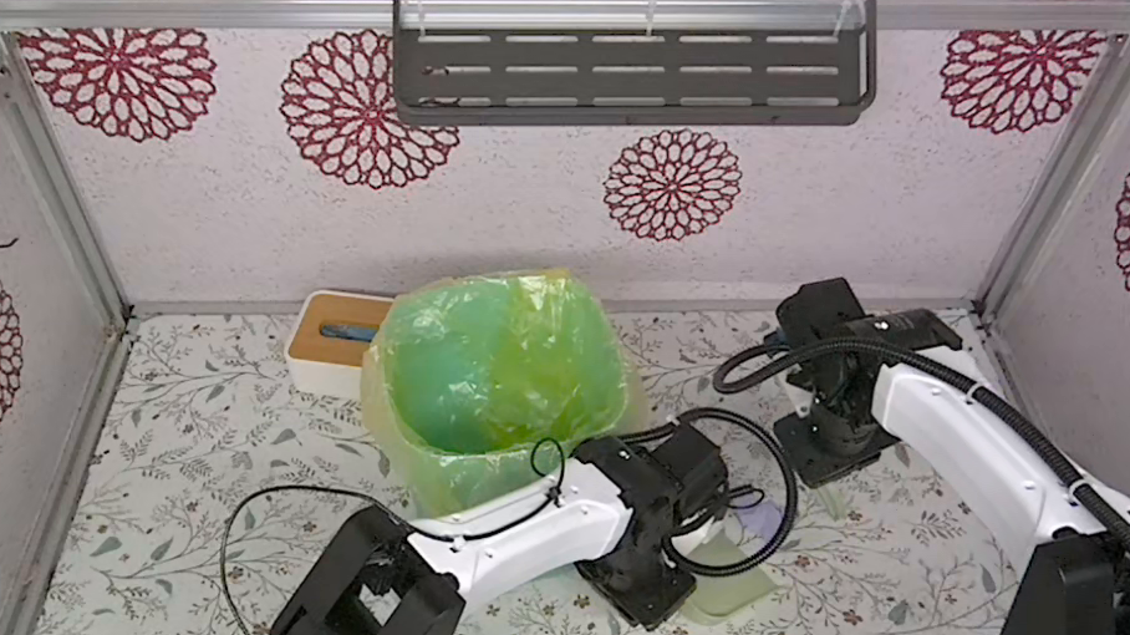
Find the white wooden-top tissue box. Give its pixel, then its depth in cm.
(329, 335), 114.0 cm
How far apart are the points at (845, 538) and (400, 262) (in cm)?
64.8
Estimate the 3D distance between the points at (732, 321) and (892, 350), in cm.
59.2
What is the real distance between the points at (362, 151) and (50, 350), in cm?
45.1
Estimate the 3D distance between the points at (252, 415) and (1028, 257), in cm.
100.2
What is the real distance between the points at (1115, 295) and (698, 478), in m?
0.61
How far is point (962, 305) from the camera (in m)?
1.26
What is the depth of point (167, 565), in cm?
99.7
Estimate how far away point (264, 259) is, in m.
1.21
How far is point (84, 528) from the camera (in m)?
1.02
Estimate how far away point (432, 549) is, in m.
0.57
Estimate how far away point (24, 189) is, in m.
1.07
